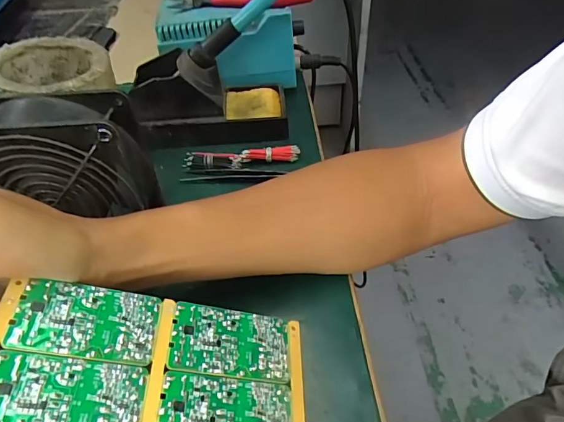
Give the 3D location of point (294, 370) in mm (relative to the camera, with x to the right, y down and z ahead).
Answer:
(6, 83, 216)

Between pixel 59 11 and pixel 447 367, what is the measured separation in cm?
111.9

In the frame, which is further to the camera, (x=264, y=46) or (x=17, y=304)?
(x=264, y=46)

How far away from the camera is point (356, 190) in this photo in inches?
11.13

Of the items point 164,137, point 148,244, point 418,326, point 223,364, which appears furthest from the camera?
point 418,326

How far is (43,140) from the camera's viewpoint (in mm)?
238

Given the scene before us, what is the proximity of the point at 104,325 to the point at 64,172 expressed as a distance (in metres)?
0.108

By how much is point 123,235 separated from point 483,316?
118.1 cm

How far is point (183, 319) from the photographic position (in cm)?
21.4

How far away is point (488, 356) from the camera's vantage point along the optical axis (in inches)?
42.42

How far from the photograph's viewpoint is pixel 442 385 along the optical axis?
3.349 feet

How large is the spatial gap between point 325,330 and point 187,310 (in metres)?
0.098

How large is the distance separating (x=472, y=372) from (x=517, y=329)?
0.697ft

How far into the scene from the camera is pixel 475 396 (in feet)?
3.286

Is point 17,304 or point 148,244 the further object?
point 148,244

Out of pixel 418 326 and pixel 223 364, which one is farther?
pixel 418 326

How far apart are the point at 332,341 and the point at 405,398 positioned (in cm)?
84.5

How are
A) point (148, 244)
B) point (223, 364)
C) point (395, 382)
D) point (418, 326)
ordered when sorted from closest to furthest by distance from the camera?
point (223, 364) → point (148, 244) → point (395, 382) → point (418, 326)

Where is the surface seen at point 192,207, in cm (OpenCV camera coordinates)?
(-5.4, -0.2, 25.4)

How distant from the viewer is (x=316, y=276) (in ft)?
0.973

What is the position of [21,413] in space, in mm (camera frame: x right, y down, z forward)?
(-103, 80, 162)

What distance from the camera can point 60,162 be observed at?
0.817 feet

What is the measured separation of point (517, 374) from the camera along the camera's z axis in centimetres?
103.8
